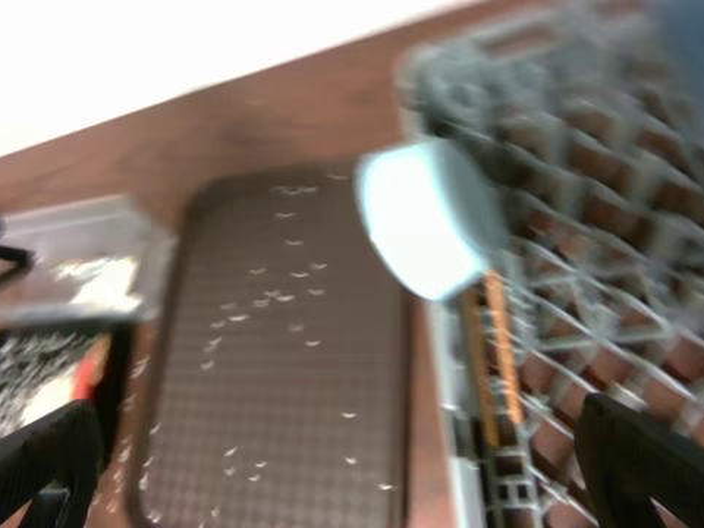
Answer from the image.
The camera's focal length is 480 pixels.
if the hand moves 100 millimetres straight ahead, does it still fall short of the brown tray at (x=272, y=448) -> yes
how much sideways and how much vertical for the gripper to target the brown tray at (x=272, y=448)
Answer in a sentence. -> For a straight-on approach to the brown tray at (x=272, y=448), shift the end effector 62 millimetres to the left and 282 millimetres down.
